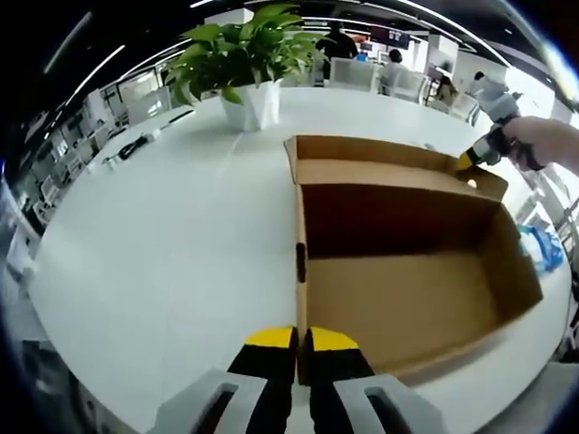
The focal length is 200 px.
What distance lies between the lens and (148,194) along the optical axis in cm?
33.4

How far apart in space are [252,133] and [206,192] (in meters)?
0.219

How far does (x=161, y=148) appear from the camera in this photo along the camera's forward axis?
1.574ft

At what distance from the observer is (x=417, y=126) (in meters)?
0.517

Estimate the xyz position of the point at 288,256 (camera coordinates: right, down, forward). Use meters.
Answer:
(-0.002, 0.046, 0.228)

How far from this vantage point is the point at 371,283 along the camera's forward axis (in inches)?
7.19

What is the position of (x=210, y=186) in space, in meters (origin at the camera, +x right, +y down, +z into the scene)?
(-0.139, -0.056, 0.326)

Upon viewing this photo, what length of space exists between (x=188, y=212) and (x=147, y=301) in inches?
5.98

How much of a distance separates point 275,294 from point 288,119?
46.6cm

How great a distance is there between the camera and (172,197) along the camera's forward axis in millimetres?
318

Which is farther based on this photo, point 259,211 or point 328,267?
point 259,211

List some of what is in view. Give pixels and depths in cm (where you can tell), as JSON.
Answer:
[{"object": "open shoe box", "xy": [413, 271], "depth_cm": 18.6}, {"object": "white table", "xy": [162, 233], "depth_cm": 26.3}, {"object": "potted plant", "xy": [244, 60]}]

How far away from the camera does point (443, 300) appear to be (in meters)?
0.156

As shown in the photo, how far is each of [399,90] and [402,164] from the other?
8.246 ft

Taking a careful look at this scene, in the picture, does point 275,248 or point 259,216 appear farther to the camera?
point 259,216

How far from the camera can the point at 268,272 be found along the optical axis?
0.709 feet

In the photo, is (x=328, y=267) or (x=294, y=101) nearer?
(x=328, y=267)

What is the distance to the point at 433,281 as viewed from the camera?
174 millimetres
